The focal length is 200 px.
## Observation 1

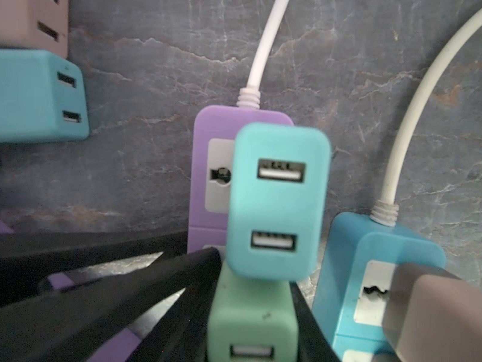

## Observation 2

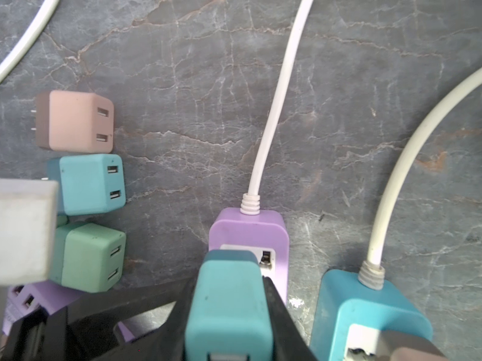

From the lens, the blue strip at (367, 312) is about 0.123 m away.
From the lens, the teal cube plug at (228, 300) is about 0.067 m away.
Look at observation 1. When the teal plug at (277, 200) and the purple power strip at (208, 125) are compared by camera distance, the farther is the purple power strip.
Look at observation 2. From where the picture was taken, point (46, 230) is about 0.061 m away.
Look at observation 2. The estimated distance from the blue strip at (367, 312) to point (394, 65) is 0.144 m.
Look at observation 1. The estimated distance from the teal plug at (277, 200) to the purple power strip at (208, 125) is 0.058 m.
